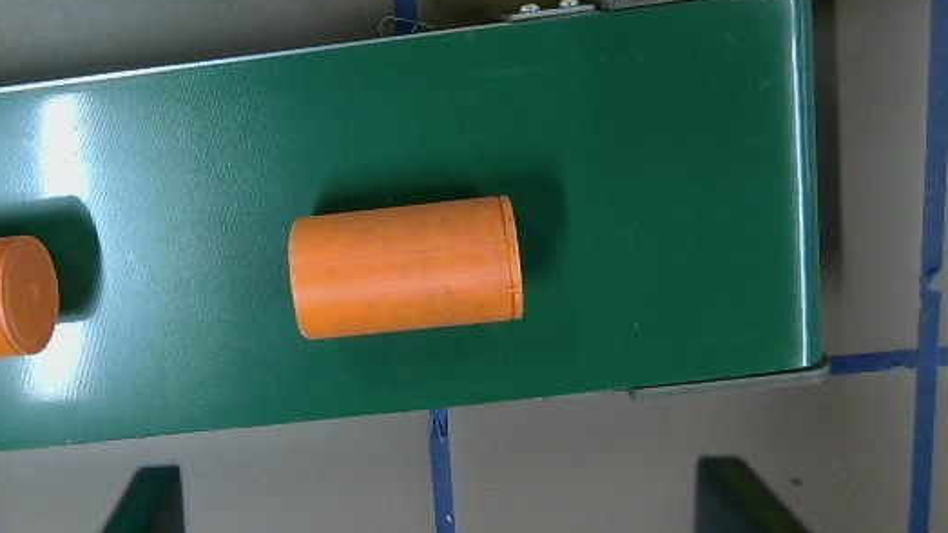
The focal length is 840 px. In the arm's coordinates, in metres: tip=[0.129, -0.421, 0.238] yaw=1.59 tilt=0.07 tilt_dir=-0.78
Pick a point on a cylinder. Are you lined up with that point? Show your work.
Cylinder: pixel (417, 267)
Going straight down, the gripper lands at: (425, 288)
Error right in the picture ~ -0.003 m
Error up in the picture ~ 0.008 m
Picture right, in the arm's axes = (cos(yaw), sin(yaw)) = (cos(1.59), sin(1.59)) = (-0.019, 1.000)
Picture up, in the arm's axes = (-sin(yaw), cos(yaw)) = (-1.000, -0.019)
Move = error right * picture right + error up * picture up = -0.003 * (-0.019, 1.000) + 0.008 * (-1.000, -0.019) = (-0.008, -0.003) m
Goal = tip + move = (0.129, -0.421) + (-0.008, -0.003) = (0.121, -0.424) m
Length of the move = sqrt((-0.008)**2 + (-0.003)**2) = 0.009 m
Lined up (within 0.02 m)? 0.009 < 0.02, so yes
